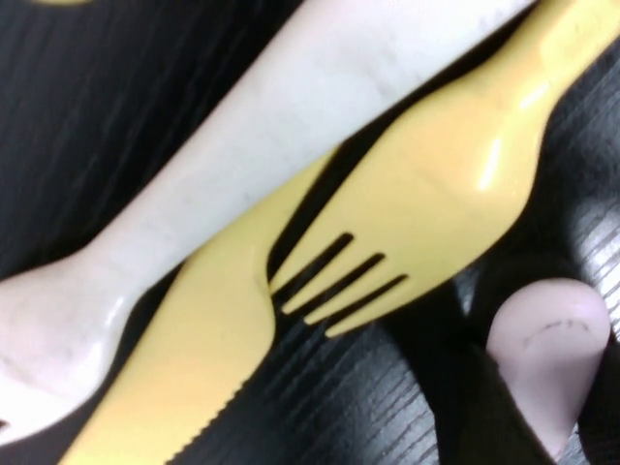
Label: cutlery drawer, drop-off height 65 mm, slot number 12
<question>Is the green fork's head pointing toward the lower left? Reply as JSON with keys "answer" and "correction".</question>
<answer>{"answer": "yes", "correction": "the fork is yellow, not green"}</answer>
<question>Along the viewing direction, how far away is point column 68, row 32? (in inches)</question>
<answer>Around 2.8 inches</answer>
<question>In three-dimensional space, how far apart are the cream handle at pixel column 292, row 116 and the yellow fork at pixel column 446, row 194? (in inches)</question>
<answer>Around 0.9 inches</answer>
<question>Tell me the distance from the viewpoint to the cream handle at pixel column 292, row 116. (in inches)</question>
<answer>Around 2.5 inches</answer>
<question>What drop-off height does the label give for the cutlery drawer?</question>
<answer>65 mm</answer>
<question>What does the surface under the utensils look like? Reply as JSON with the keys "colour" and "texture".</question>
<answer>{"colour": "black", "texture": "fine grain lines"}</answer>
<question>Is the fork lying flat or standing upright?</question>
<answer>Lying flat</answer>
